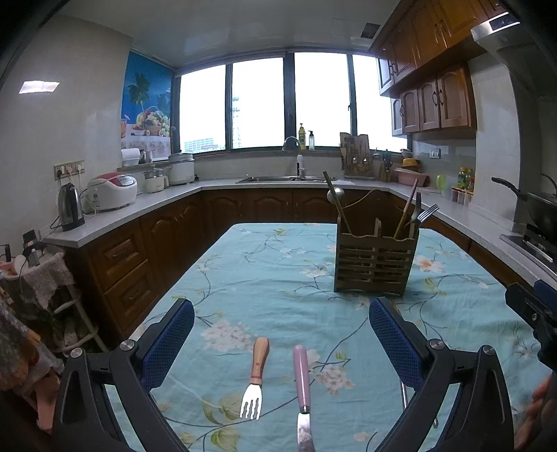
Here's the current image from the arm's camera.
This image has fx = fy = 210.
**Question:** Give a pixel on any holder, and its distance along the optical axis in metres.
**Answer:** column 374, row 262, 0.36 m

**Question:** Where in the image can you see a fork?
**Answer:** column 256, row 379

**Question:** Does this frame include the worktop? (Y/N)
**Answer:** Y

